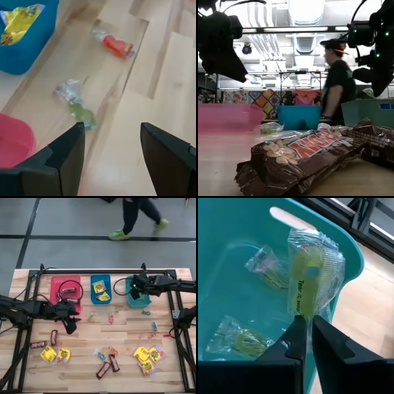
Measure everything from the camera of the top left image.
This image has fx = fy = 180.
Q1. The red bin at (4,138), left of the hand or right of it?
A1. left

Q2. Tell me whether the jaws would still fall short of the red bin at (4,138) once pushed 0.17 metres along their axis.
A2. no

